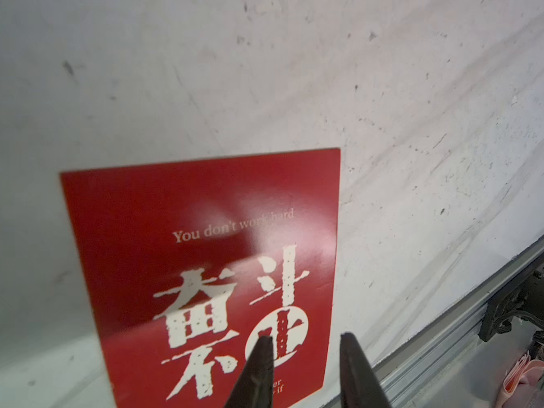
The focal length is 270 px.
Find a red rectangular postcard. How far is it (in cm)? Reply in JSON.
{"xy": [208, 241], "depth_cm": 10.3}
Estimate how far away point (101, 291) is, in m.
0.088
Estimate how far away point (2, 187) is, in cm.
6.7
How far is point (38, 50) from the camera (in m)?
0.063
